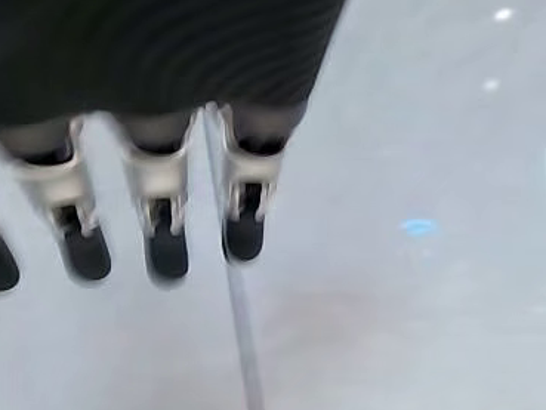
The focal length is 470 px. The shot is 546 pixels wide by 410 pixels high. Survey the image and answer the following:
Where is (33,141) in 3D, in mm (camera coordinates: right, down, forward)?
(-40, -10, 81)

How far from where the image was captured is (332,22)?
0.219 feet

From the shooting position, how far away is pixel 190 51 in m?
0.062

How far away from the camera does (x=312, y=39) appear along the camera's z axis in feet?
0.214

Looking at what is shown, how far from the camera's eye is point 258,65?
0.216 ft

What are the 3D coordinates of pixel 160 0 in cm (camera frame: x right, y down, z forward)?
(-1.3, -2.2, 5.6)

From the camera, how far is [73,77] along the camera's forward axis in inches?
2.52

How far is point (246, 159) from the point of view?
10.4 cm

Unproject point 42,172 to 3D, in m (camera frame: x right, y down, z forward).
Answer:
(-0.047, -0.006, 0.099)

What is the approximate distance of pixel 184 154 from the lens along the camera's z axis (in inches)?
4.27

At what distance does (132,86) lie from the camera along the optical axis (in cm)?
6.7

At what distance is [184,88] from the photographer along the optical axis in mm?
68
